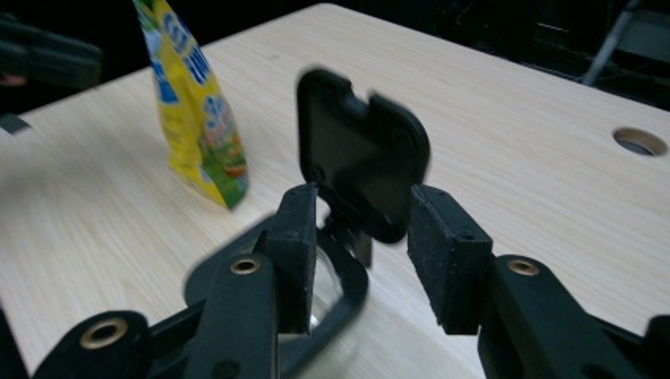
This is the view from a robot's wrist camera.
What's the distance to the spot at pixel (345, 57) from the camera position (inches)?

19.7 in

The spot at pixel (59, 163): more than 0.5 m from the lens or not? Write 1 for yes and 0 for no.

0

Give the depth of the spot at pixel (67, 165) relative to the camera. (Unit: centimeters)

34.8 cm

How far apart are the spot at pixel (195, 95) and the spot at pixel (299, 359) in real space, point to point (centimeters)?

17.9 cm

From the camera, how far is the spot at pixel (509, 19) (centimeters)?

159.9 cm

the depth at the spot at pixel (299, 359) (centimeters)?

14.0 cm

